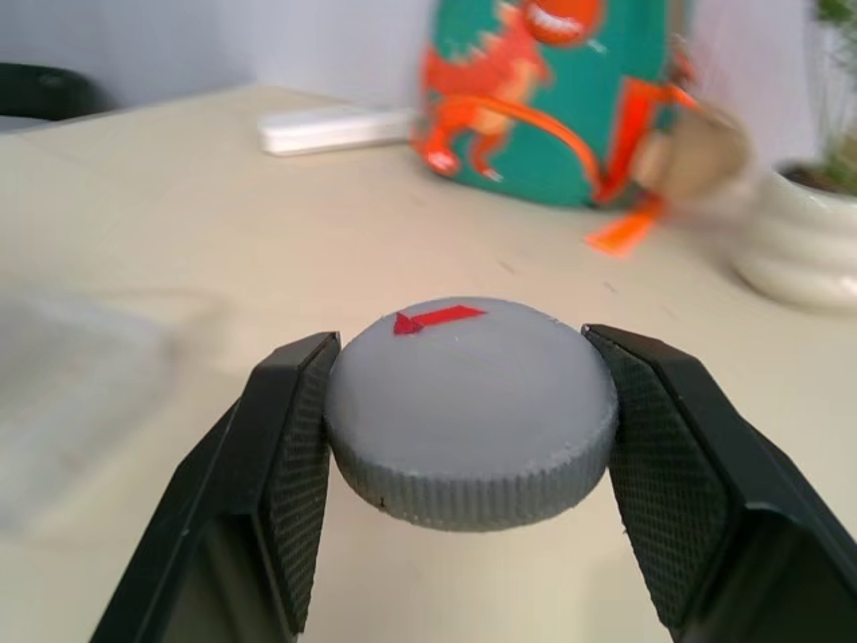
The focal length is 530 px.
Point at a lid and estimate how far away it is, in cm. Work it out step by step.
Pixel: (472, 409)
Edge pixels: (324, 414), (616, 414)
Apparent size = 616 - 324 = 292 px
True size ~ 4.6 cm
Distance from the camera = focal length * true size / apparent size = 530 * 4.6 / 292 = 8.3 cm
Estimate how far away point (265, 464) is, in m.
0.062
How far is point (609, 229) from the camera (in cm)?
45.8
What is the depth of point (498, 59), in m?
0.496
